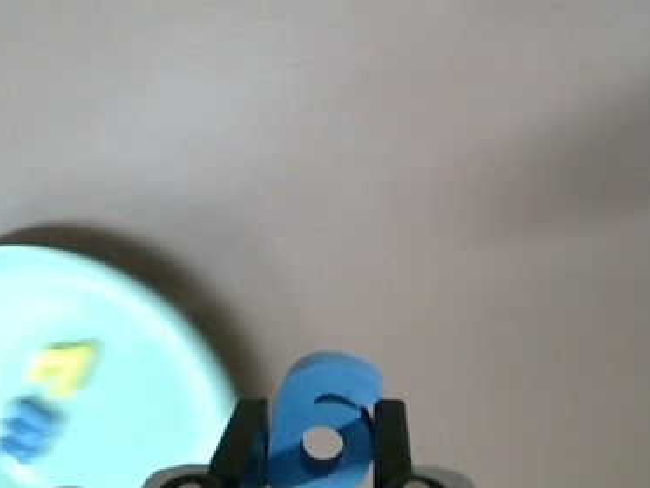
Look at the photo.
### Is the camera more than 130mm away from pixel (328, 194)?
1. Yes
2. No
1

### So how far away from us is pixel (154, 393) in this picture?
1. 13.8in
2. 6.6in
1

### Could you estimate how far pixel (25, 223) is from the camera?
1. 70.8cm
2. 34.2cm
2

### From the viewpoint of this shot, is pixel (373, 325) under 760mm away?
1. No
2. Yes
2

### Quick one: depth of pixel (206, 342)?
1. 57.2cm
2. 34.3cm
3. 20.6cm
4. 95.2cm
2

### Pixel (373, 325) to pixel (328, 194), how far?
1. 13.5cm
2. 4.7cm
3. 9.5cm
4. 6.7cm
4

